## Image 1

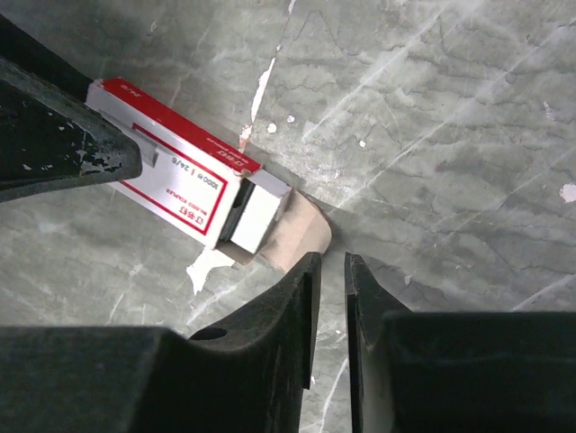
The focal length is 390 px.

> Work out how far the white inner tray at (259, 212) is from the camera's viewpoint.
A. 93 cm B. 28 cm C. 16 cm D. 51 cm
C
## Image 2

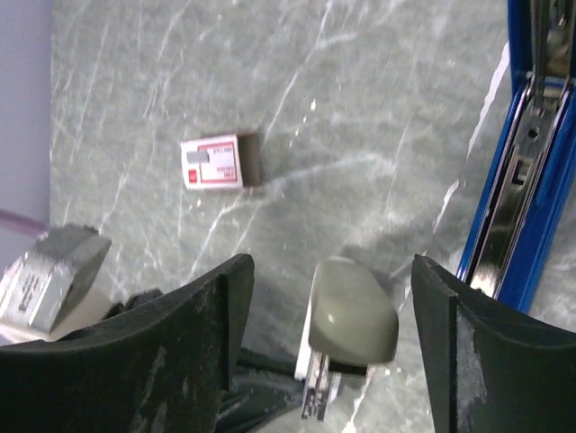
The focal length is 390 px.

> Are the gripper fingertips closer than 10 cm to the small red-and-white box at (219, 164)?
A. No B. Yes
A
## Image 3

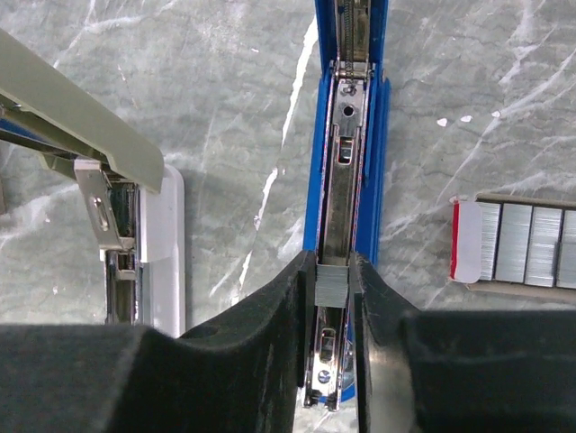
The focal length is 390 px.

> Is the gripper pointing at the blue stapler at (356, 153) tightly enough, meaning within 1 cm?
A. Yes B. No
B
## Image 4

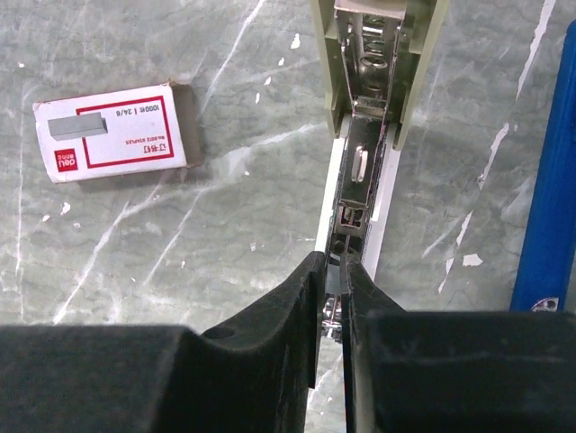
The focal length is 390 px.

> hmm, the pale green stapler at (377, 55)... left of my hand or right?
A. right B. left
A
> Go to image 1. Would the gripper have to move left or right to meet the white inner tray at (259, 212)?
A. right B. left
B
